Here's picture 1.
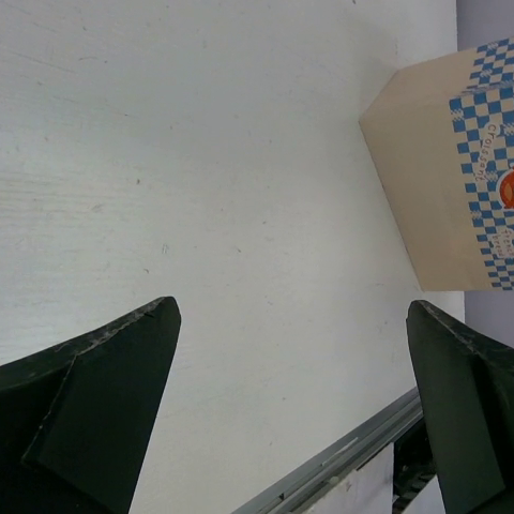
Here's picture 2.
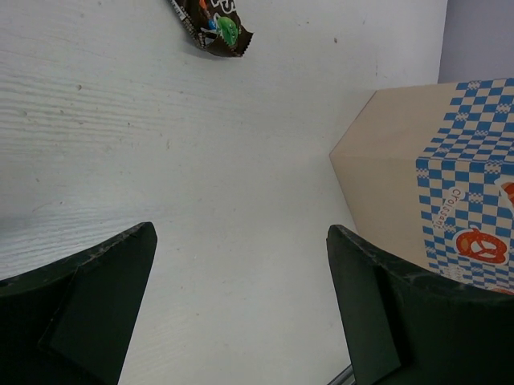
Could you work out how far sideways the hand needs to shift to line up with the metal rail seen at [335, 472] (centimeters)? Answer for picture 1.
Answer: Compared with the fingertips, the metal rail seen at [335, 472] sits off to the side by 3.7 centimetres to the right.
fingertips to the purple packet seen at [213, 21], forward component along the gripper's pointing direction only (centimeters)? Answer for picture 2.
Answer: The axial distance from the jaws to the purple packet seen at [213, 21] is 16.3 centimetres.
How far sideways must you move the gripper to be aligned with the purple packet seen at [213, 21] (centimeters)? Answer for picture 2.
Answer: For the fingers to line up with the purple packet seen at [213, 21], the hand should shift 2.4 centimetres to the left.
